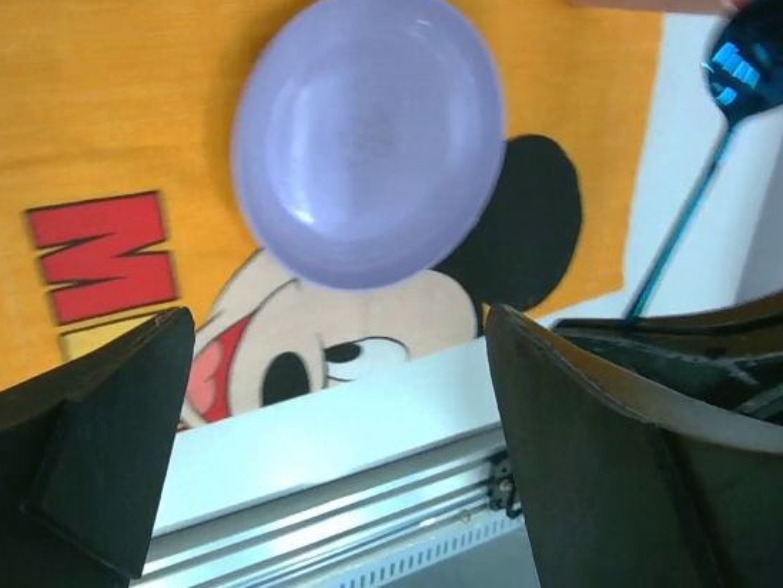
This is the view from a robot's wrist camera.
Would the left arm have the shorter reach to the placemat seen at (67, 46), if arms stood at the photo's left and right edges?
yes
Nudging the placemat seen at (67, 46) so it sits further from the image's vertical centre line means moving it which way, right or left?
left
